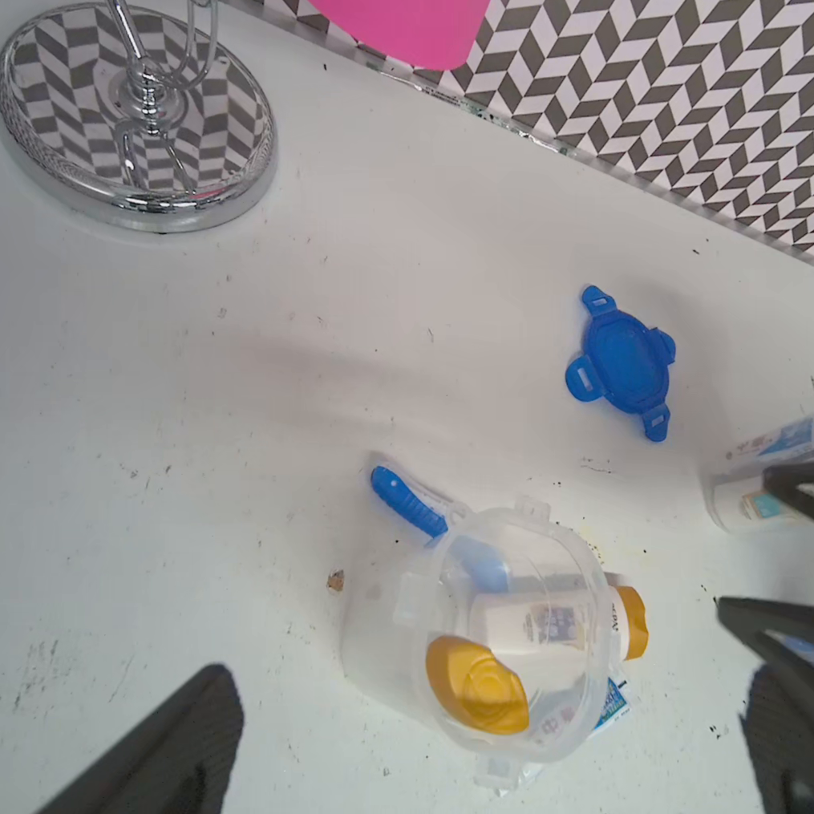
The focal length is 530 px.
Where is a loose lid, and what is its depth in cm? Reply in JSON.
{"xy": [621, 362], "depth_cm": 44.7}
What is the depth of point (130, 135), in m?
0.326
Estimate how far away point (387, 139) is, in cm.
44.3
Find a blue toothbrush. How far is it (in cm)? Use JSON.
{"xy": [405, 501], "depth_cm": 32.8}
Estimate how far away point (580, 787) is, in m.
0.321
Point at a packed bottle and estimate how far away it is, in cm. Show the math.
Pixel: (475, 683)
Opposite edges: (450, 716), (500, 662)
Span in pixels = √((500 − 450)² + (716 − 662)²) = 74 px
Actual span ≈ 2.5 cm
Distance = focal length × actual span ÷ span in pixels = 530 × 2.5 ÷ 74 = 17.9 cm
